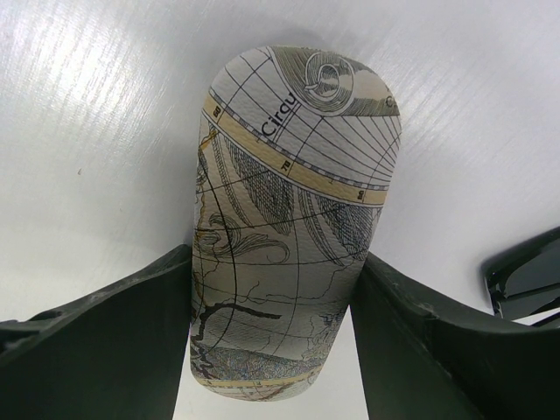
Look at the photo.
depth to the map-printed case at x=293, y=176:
10.1cm
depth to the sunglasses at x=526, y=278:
17.2cm
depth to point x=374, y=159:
10.3cm
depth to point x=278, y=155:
9.9cm
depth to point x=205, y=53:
10.9cm
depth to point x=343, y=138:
9.8cm
